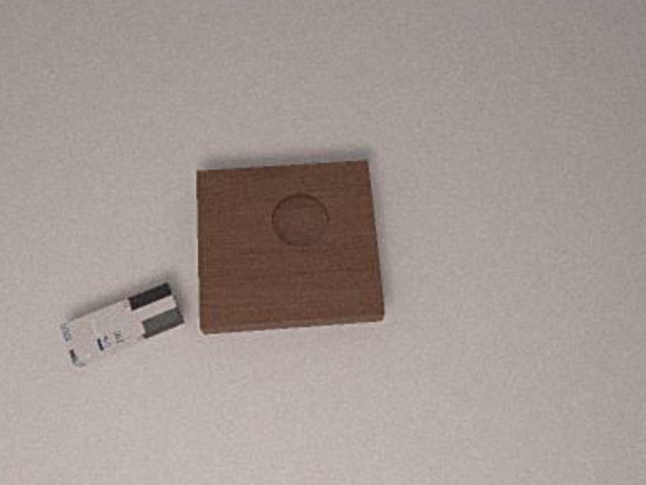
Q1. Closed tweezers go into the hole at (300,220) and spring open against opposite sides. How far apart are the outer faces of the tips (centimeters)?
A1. 3.9

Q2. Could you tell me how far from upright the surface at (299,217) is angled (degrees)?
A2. 90

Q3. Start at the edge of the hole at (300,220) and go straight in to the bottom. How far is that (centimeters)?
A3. 0.7

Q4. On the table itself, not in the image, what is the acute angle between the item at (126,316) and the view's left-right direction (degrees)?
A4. 24

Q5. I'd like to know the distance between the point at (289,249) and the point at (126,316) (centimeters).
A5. 11.4

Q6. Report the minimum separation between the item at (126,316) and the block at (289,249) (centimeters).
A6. 1.2

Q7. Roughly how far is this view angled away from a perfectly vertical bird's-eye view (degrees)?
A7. 19

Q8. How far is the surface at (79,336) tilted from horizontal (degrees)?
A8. 0

